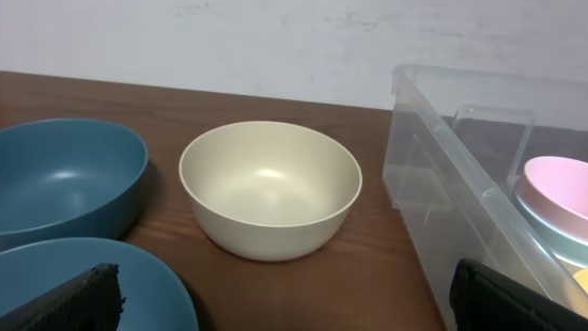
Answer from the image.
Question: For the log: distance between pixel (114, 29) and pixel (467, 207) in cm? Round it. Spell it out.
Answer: Fifty-nine centimetres

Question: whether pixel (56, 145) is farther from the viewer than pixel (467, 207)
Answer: Yes

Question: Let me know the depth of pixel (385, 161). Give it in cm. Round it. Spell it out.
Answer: Forty-three centimetres

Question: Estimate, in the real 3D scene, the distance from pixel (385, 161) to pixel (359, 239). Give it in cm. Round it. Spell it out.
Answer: Twelve centimetres

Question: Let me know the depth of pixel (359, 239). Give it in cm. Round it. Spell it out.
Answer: Thirty-five centimetres

